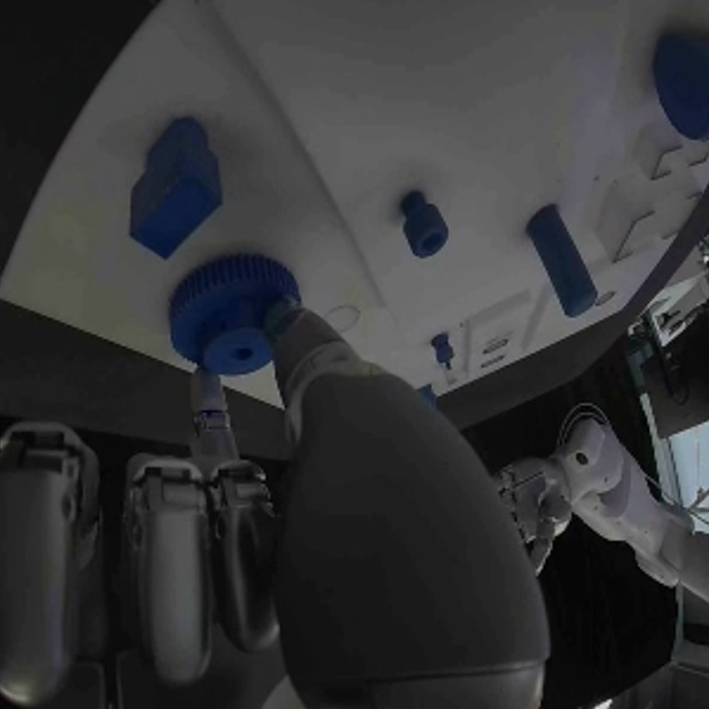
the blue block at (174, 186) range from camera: 0.059 m
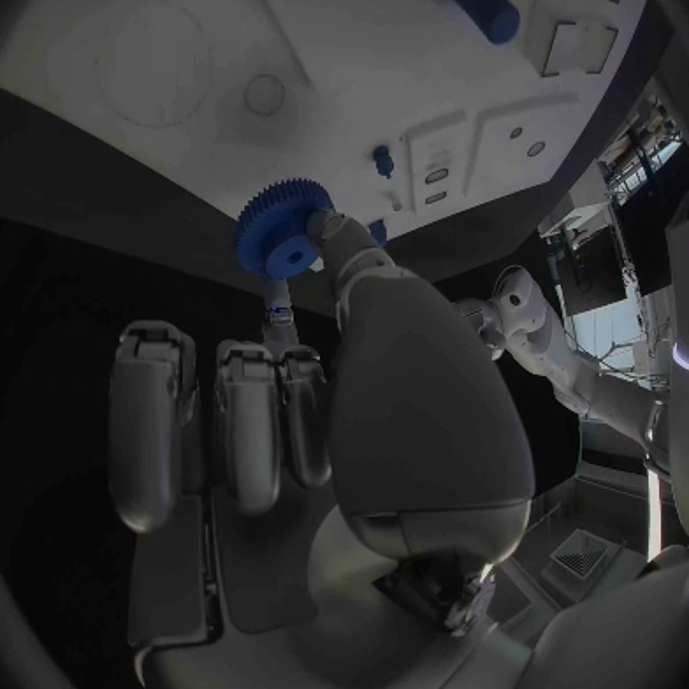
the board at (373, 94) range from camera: 0.116 m
